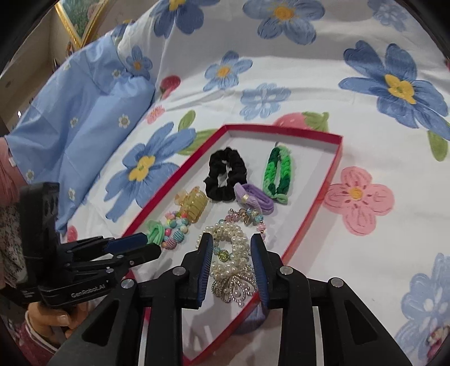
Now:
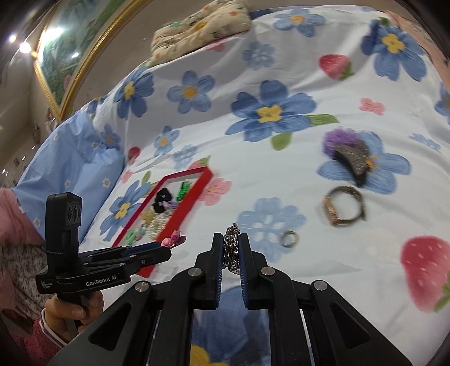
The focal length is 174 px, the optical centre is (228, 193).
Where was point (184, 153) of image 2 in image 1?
[263, 94]
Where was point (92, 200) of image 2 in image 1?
[101, 145]
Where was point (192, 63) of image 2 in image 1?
out of view
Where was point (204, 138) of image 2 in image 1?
[301, 80]
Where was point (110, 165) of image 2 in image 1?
[133, 98]
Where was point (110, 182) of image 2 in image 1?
[129, 120]
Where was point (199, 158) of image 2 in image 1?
[299, 110]
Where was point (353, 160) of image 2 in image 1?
out of view
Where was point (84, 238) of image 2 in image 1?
[84, 199]
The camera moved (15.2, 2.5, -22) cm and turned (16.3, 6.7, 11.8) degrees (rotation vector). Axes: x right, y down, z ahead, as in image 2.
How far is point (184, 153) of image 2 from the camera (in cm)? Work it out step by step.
In image 1: (263, 94)
Lens distortion: too large to triangulate
Depth by eye ≈ 58.2 cm
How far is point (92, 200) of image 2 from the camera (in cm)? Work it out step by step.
In image 1: (101, 145)
Lens distortion: too large to triangulate
Depth by eye ≈ 64.0 cm
